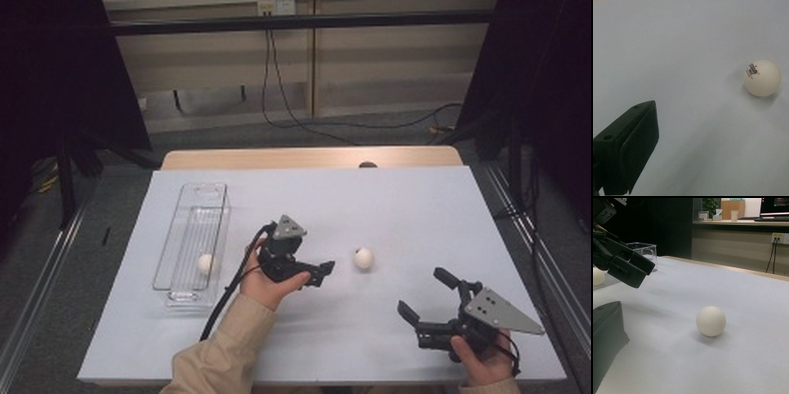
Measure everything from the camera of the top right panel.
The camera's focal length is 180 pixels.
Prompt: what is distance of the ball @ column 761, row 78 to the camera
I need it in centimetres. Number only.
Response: 18

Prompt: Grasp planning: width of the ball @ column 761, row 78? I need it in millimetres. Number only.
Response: 37

